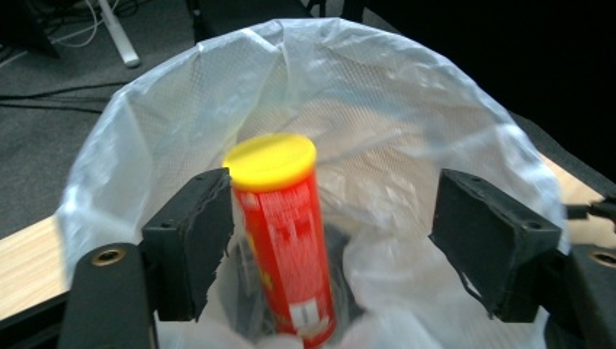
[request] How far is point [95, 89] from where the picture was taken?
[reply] 147.2 cm or so.
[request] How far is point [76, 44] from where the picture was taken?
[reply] 164.9 cm or so.
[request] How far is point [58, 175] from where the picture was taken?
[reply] 120.8 cm or so.
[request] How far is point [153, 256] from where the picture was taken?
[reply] 6.7 cm or so.
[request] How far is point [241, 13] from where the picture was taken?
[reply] 109.7 cm or so.
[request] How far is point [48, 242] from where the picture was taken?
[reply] 41.0 cm or so.
